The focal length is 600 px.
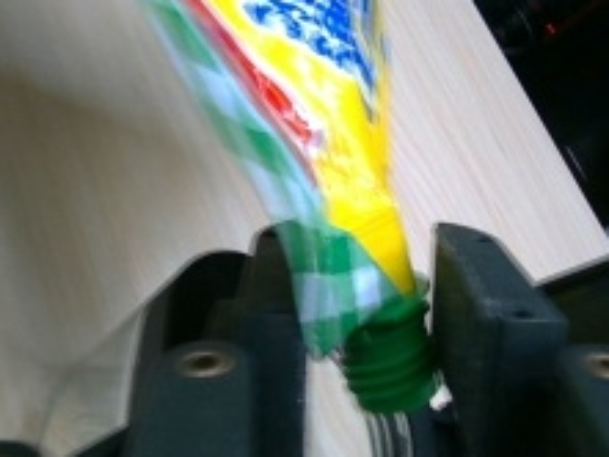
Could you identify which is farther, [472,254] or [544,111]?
[544,111]

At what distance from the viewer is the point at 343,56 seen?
0.086 meters

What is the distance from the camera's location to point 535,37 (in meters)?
1.968

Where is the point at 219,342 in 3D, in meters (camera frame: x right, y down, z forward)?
(-0.011, 0.014, 0.075)

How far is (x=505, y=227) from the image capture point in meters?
0.408

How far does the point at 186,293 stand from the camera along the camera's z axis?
10.5cm

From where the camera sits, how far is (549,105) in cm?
184.6

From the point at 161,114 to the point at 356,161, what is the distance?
7.50 inches

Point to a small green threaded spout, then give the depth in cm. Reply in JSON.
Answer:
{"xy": [389, 364], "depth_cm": 9.2}

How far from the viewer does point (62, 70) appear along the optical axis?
0.237 metres

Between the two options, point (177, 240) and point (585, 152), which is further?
point (585, 152)

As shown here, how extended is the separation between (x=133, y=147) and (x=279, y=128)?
175mm

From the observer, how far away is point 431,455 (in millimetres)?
144

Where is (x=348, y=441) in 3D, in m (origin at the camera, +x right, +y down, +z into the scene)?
(0.018, 0.085, 0.236)

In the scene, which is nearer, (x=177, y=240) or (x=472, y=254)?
(x=472, y=254)

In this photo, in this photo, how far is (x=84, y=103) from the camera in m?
0.236

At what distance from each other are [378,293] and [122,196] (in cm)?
16.2

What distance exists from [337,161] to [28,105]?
17.6cm
